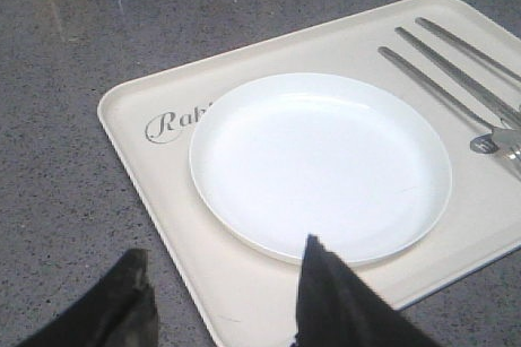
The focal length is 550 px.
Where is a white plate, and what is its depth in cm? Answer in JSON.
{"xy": [297, 155], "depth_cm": 41.5}
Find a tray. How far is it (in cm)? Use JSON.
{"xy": [243, 288], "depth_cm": 33.9}
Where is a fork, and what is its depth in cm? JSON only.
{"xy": [511, 141], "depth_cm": 42.8}
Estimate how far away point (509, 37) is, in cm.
52.2
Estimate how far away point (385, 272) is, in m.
0.35
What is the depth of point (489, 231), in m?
0.37
